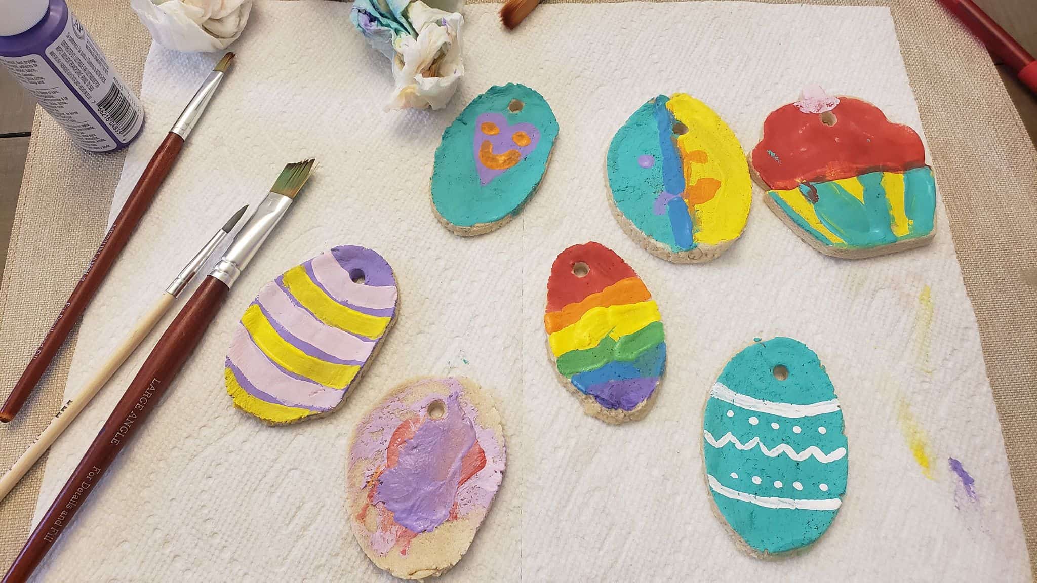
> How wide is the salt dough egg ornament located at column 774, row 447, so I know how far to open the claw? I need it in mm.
Around 51 mm.
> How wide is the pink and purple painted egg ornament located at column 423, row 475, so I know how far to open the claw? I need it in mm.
Around 54 mm.
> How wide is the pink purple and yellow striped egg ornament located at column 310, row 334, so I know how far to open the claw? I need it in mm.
Around 50 mm.
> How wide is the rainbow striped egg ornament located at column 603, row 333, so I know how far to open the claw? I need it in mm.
Around 43 mm.
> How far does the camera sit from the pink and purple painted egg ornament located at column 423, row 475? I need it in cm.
Around 30.4 cm.
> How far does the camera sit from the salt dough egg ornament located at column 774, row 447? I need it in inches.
Around 12.1 in.
